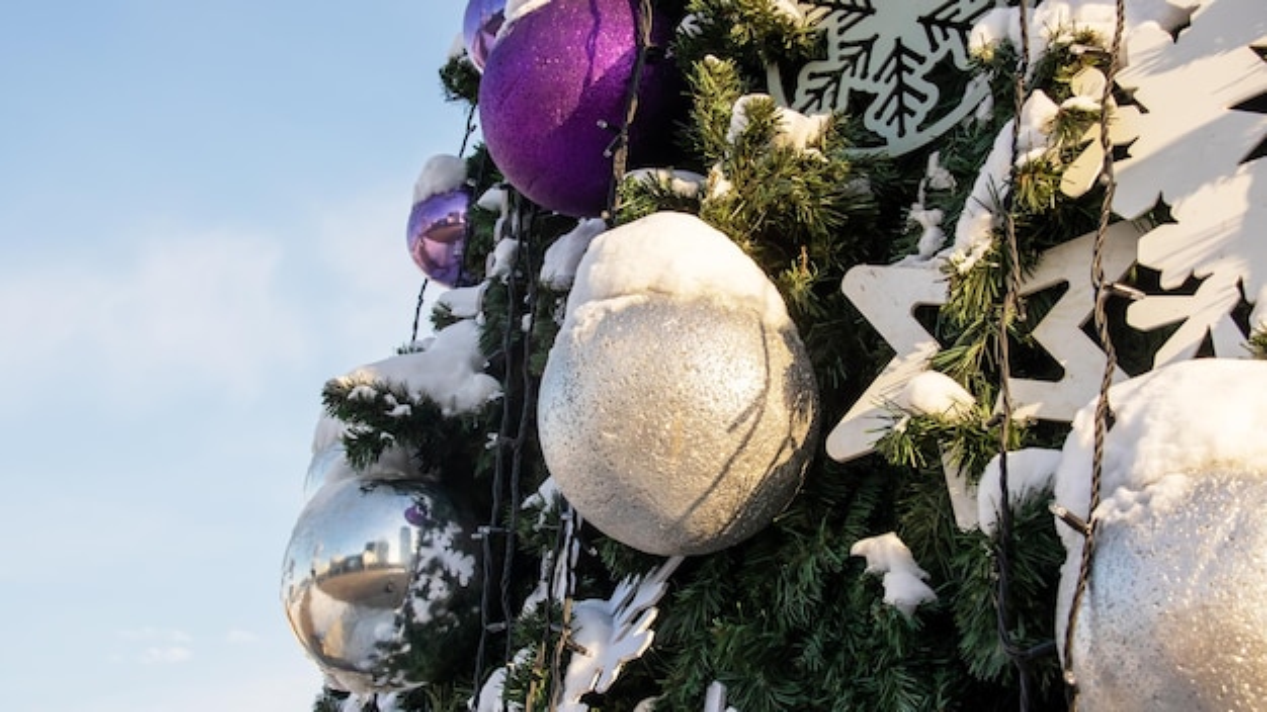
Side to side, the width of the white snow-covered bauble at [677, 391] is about 0.7 feet.
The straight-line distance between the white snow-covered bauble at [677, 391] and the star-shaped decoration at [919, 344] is 0.6 feet.
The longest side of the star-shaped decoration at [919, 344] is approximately 0.9 feet.
